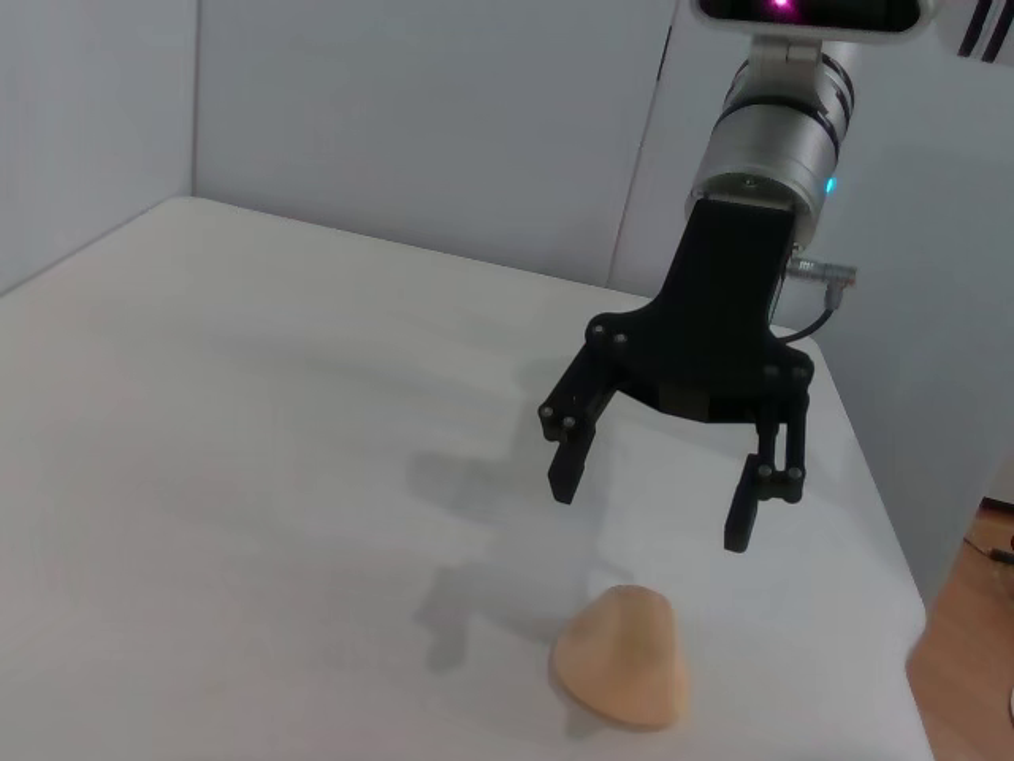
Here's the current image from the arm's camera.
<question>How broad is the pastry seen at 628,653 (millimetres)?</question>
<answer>That'd be about 58mm.</answer>
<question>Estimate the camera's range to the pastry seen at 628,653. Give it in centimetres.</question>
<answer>Estimated at 41.7cm.</answer>
